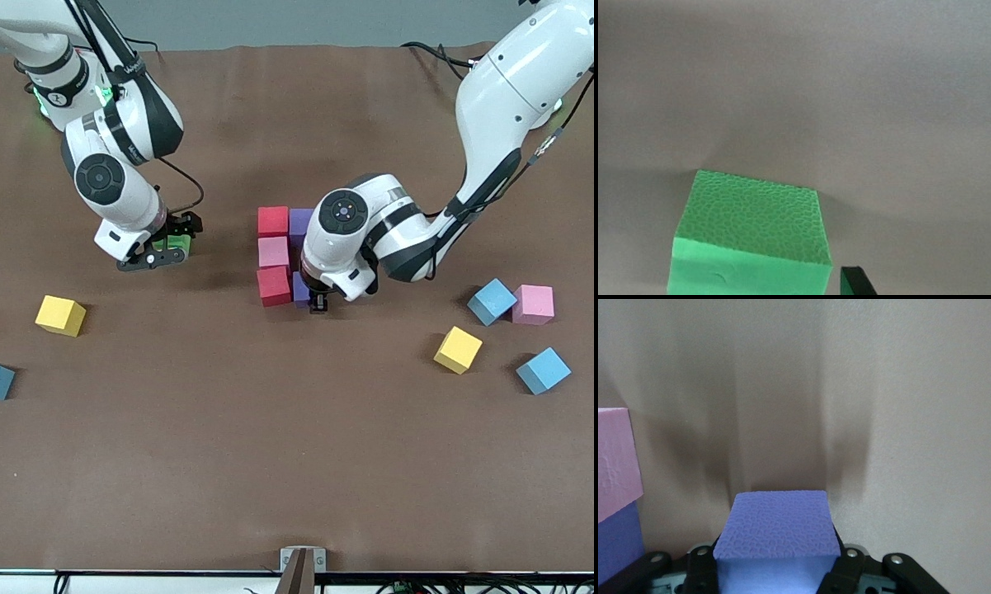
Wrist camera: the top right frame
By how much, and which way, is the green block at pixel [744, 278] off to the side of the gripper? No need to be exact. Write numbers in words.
Right by one centimetre
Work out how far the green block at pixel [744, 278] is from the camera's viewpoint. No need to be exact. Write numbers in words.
Sixteen centimetres
